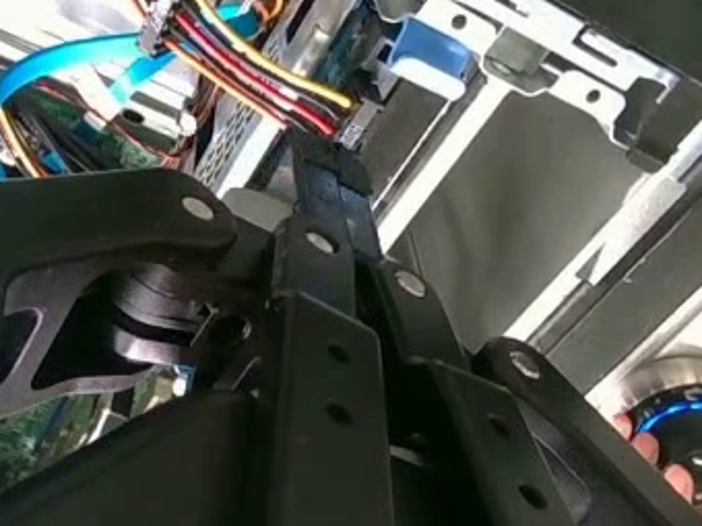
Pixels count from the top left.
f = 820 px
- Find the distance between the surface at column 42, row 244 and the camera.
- 8.7 cm
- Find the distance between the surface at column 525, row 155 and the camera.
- 27.9 cm
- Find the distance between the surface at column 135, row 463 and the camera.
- 7.3 cm
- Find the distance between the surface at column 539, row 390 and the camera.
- 11.9 cm
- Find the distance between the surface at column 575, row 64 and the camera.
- 18.0 cm
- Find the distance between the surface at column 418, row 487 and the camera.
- 9.1 cm
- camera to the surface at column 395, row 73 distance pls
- 17.3 cm
